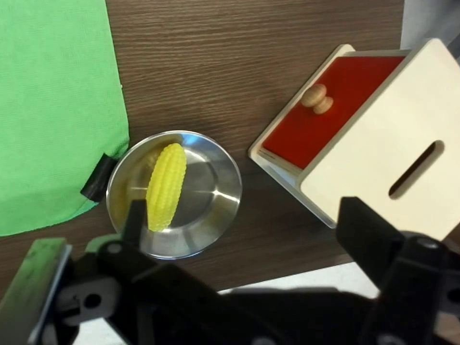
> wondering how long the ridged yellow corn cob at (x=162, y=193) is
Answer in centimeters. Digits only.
8.6
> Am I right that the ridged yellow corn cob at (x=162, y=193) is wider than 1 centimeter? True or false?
True
